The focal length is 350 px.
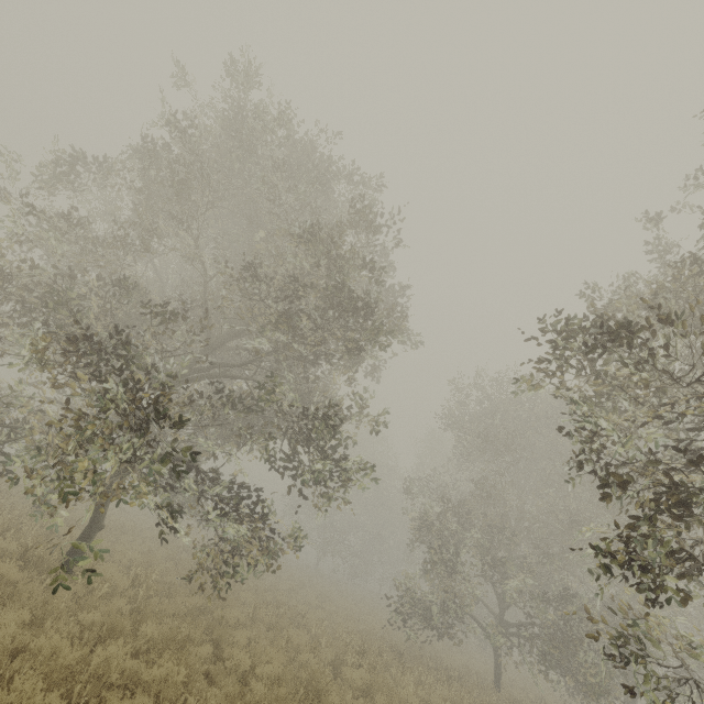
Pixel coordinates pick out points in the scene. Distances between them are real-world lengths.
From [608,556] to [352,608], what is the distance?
67.1ft

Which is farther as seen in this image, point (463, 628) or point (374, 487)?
point (374, 487)

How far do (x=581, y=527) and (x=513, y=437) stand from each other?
4879 mm

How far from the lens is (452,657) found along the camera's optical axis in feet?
59.8

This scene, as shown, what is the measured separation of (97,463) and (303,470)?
4.87m

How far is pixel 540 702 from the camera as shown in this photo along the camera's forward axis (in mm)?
16031

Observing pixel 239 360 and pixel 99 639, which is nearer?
pixel 99 639

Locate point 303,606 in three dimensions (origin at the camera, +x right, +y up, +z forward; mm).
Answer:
(-2104, -10948, 15133)

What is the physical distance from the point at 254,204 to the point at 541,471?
17.5 metres

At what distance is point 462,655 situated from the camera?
21047 mm

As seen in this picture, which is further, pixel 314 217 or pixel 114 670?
pixel 314 217

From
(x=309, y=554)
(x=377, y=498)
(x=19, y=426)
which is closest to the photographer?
(x=19, y=426)

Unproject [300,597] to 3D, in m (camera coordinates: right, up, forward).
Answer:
(-2.90, -13.95, 19.97)

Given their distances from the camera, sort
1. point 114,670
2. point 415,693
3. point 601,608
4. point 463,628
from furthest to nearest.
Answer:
point 463,628, point 601,608, point 415,693, point 114,670

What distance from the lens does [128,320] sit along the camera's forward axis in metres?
12.4

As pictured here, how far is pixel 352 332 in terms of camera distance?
8680 millimetres

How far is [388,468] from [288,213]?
3194 cm

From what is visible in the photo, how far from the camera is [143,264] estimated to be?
18.0 meters

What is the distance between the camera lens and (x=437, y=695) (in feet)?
33.3

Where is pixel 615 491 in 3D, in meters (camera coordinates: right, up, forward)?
(3.41, -1.80, 4.55)

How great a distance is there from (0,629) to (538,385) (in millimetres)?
8733

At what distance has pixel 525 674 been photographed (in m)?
23.5

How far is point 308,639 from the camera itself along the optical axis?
11.0 m
